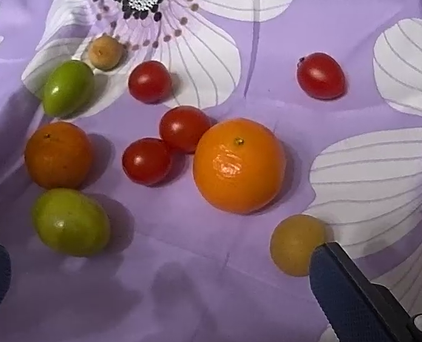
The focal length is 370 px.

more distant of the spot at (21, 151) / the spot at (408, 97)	spot at (21, 151)
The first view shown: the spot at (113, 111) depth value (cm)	25
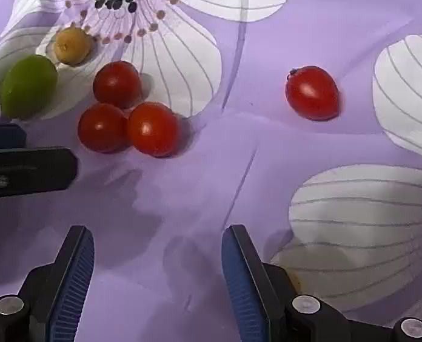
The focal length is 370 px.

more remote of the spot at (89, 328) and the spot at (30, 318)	spot at (89, 328)
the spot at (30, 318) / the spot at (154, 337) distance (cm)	9
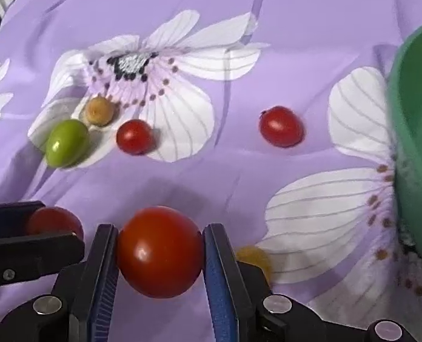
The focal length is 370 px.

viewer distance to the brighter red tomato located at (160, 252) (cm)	11
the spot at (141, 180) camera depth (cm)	28
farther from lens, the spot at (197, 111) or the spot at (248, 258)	spot at (197, 111)
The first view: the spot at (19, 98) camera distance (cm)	24
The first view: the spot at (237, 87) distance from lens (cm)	24
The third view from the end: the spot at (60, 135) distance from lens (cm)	20
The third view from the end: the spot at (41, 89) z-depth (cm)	25
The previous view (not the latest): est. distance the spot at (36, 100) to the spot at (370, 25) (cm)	21
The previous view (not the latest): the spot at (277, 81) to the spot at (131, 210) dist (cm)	11
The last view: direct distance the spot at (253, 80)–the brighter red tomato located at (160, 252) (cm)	21
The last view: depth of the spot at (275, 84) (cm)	28
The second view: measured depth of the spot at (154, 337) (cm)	15
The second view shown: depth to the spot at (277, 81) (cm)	22
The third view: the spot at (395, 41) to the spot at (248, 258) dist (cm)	22
